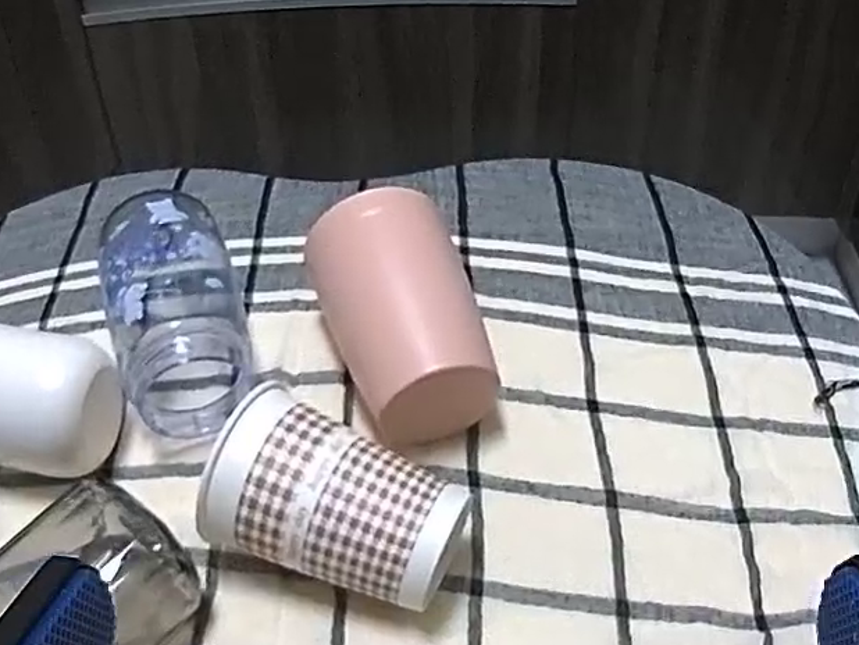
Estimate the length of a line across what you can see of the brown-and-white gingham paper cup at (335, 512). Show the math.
Actual span ≈ 6.0 cm
Edges: (313, 580), (362, 435)
Span in pixels = √((362 - 313)² + (580 - 435)²) = 153 px
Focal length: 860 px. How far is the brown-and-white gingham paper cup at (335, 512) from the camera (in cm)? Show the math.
Depth = focal length × actual span / span in pixels = 860 × 6.0 / 153 = 33.7 cm
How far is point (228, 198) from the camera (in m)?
0.535
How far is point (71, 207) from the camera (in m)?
0.532
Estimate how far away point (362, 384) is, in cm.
38.0
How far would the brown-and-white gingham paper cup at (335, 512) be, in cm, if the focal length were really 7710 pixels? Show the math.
Depth = focal length × actual span / span in pixels = 7710 × 6.0 / 153 = 302.4 cm
